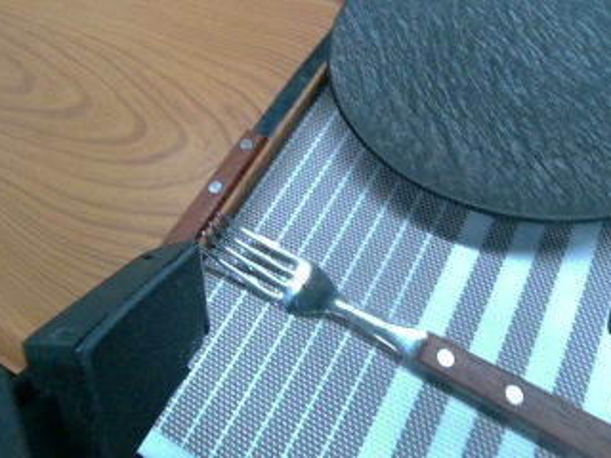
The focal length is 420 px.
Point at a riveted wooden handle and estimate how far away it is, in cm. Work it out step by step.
Pixel: (516, 399)
Edge pixels: (528, 429), (547, 393)
Size in the image = √((547 − 528)² + (429 − 393)²) = 41 px
Physical size ≈ 1.4 cm
Depth = focal length × physical size ÷ size in the image = 420 × 1.4 ÷ 41 = 14.3 cm
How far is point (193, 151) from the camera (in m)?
0.22
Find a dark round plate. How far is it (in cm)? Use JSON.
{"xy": [560, 109], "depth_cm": 20.6}
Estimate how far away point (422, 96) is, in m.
0.21
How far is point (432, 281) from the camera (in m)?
0.18
